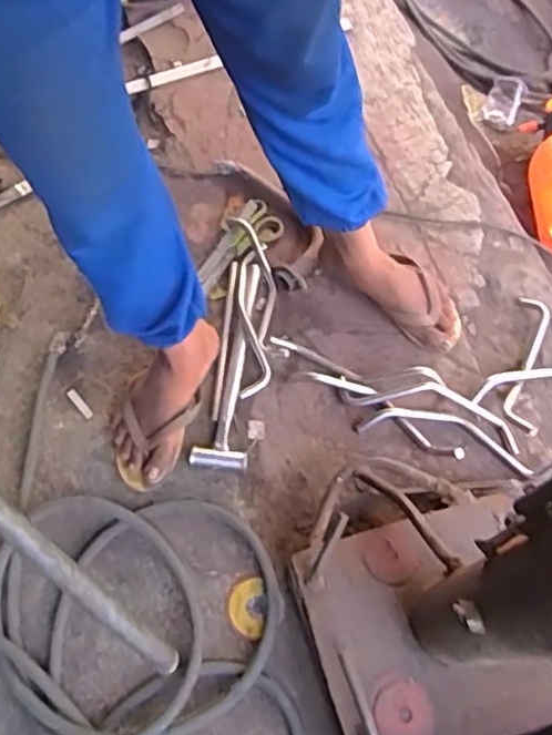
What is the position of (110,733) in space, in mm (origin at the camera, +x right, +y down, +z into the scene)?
(-184, 403, 795)

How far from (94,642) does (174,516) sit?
6.87 inches

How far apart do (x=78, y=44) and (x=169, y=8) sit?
35.48 inches

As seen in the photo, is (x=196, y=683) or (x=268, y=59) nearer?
(x=268, y=59)

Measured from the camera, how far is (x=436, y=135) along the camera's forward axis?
3.942 feet

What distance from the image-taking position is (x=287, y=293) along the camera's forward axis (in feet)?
3.590

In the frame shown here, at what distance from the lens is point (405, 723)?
0.765 m

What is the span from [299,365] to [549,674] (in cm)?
48.5

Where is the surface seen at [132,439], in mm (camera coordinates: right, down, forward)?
(-193, 96, 949)

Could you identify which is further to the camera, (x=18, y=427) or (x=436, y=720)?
(x=18, y=427)

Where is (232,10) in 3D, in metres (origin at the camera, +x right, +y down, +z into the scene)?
(-0.037, -0.304, 0.590)

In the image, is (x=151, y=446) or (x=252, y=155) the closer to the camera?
(x=151, y=446)

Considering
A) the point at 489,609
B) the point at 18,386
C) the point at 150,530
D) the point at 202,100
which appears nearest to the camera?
the point at 489,609

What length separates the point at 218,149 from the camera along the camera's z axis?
1209 mm

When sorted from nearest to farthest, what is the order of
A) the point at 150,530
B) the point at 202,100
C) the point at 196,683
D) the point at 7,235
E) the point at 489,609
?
the point at 489,609
the point at 196,683
the point at 150,530
the point at 7,235
the point at 202,100

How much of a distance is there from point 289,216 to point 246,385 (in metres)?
0.296

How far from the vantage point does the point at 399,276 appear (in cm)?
100.4

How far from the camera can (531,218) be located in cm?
124.3

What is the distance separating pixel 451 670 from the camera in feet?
2.569

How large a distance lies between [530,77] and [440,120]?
0.314 m

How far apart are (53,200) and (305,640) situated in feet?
1.877

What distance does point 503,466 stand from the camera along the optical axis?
937 millimetres

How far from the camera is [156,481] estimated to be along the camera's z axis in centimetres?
93.7
